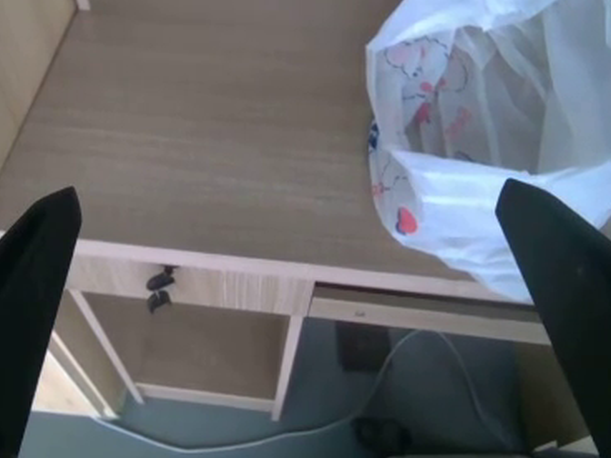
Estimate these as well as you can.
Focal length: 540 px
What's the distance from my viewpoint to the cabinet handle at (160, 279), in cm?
~52.2 cm.

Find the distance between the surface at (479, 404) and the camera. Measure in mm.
~1173 mm.

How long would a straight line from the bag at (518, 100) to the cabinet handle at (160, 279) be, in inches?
~16.5 in.

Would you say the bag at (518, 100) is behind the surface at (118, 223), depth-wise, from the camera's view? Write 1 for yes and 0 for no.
1

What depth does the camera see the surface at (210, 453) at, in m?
~1.063 m.

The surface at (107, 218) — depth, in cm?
~49.6 cm.

